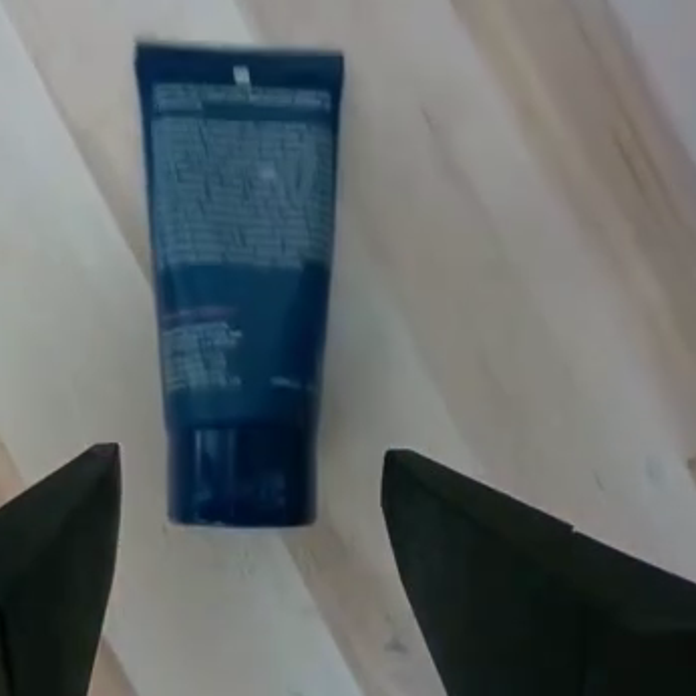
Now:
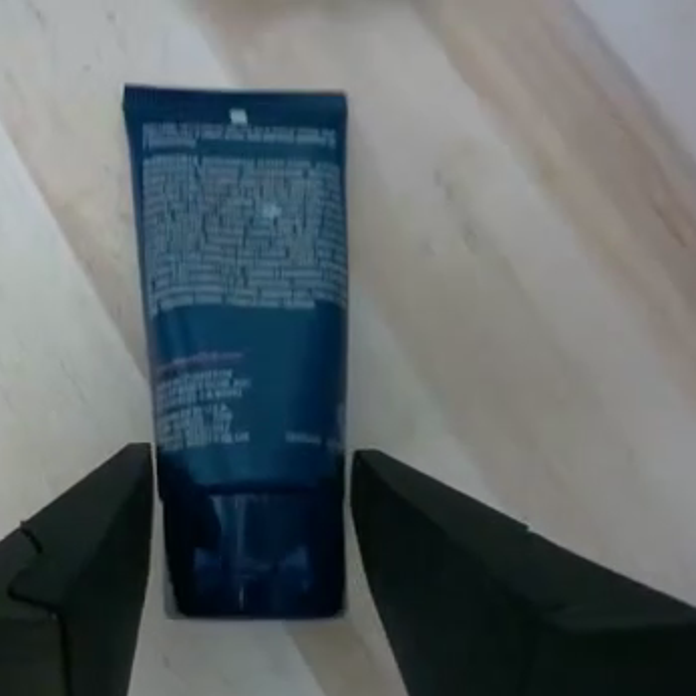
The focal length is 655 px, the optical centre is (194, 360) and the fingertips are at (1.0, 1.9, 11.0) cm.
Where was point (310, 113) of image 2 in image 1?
[309, 74]
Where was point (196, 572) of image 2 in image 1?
[195, 488]
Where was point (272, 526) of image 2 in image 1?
[258, 454]
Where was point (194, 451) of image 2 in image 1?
[194, 391]
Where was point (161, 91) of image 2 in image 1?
[172, 50]
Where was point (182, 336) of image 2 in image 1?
[185, 291]
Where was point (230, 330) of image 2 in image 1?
[227, 287]
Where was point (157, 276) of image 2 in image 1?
[165, 232]
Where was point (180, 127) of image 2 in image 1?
[187, 88]
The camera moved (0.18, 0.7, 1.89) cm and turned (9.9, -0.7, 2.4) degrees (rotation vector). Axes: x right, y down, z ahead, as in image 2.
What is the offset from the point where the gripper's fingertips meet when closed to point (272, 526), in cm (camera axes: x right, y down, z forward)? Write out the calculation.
Match in image 1: (258, 454)
Lens distortion: too large to triangulate
Depth by eye ≈ 10.1 cm
Right of the camera = (x − centre x) × depth ÷ focal length = (272 − 194) × 10.1 ÷ 655 = 1.2 cm
Down from the camera = (y − centre y) × depth ÷ focal length = (526 − 360) × 10.1 ÷ 655 = 2.6 cm
Offset = (right, down, depth) − fingertips = (1.2, 2.6, 10.1) − (1.0, 1.9, 11.0) = (0.2, 0.7, -0.9) cm
Between the fingers? yes
